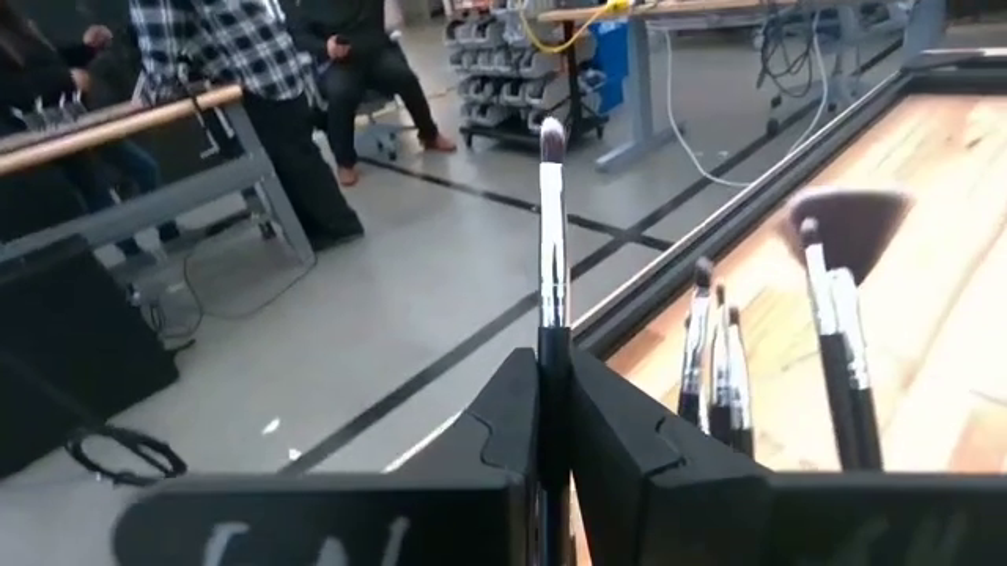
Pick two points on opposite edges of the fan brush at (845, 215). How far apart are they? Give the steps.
True span ~ 2.6 cm
Opposite edges: (826, 265), (856, 189)
Span in the image = sqrt((856 - 826)**2 + (265 - 189)**2) = 82 px
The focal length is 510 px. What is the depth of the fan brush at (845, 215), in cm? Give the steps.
Depth = focal length * true span / span in the image = 510 * 2.6 / 82 = 16.2 cm
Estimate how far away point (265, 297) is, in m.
2.213
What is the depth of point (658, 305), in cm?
32.7
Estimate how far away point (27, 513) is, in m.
1.437
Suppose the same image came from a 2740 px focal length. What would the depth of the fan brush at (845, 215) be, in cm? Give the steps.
Depth = focal length * true span / span in the image = 2740 * 2.6 / 82 = 86.9 cm
